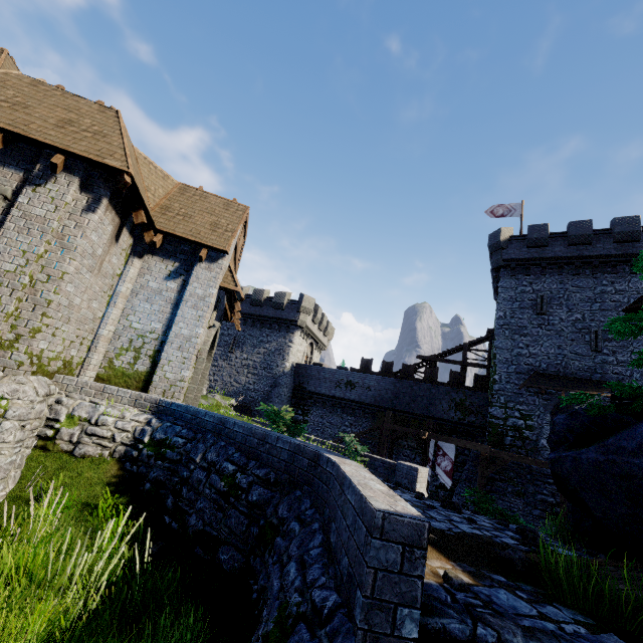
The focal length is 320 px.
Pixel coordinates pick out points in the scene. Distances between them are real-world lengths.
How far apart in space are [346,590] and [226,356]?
32.4 meters

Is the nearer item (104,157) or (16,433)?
(16,433)

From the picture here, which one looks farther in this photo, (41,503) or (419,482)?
(419,482)

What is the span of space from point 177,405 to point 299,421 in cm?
2402

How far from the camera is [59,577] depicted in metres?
4.37

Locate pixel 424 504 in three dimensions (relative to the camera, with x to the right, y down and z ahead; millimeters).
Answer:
(1981, 3527, 6184)

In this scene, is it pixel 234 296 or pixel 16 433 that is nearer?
pixel 16 433

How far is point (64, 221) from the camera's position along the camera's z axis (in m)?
8.05

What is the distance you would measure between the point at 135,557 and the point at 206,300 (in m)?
7.53

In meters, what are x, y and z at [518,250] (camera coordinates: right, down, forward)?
(15.51, -5.56, 25.25)

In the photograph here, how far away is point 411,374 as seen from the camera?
2898 centimetres

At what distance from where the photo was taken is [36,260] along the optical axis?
7.55 meters

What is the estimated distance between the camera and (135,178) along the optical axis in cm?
907

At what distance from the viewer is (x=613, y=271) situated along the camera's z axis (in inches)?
869

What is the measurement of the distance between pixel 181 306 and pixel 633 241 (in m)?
28.5

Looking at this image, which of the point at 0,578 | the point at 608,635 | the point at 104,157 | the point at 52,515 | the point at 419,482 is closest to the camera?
the point at 608,635

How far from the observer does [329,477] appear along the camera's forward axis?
4.59 m

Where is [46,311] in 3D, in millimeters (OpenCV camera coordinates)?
(-6464, -225, 7562)

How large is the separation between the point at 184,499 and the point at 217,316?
9.34 metres

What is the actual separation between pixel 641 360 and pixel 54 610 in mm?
10424

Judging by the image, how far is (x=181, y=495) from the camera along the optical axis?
6582mm

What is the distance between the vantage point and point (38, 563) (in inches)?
177

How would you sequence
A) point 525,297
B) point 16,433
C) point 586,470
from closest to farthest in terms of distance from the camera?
point 586,470, point 16,433, point 525,297
